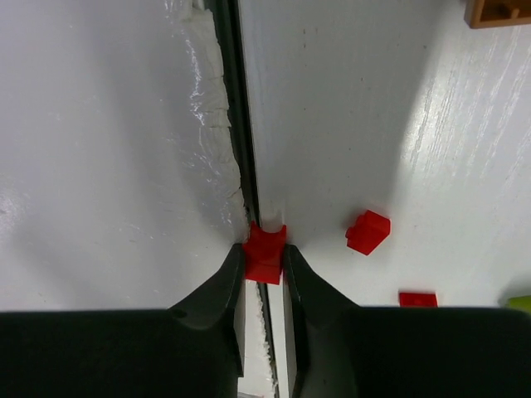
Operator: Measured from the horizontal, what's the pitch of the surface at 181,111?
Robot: 0 degrees
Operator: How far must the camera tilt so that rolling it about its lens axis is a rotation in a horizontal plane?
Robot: 43 degrees
